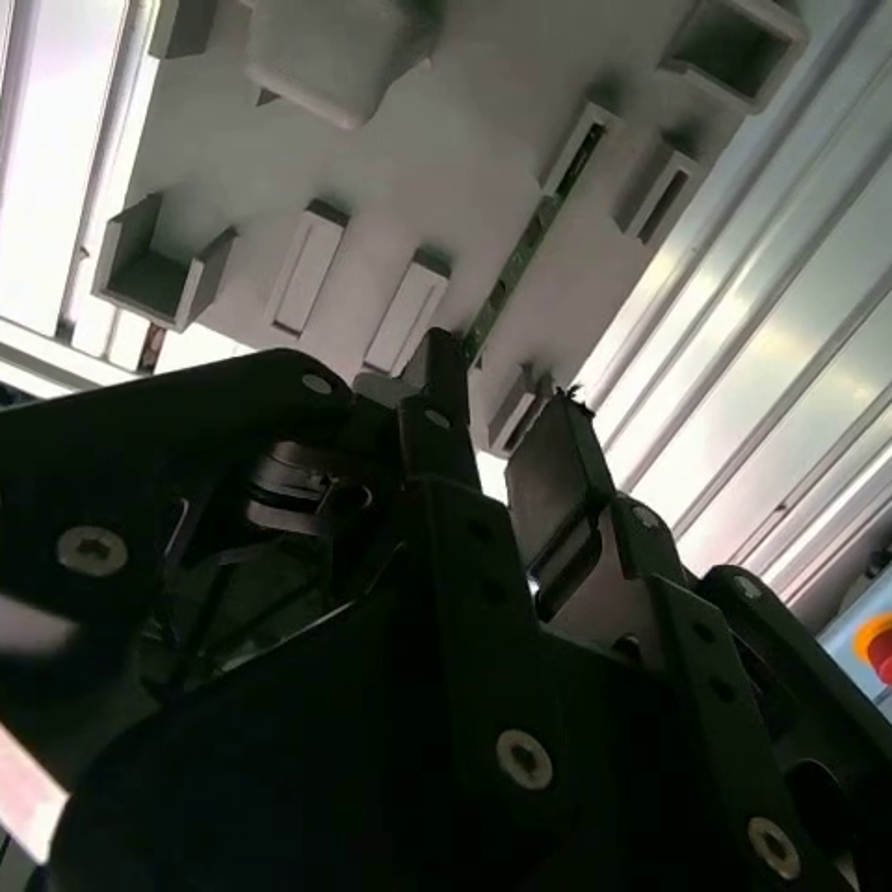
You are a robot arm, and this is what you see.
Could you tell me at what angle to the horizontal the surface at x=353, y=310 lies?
about 0 degrees
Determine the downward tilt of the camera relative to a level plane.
about 58 degrees
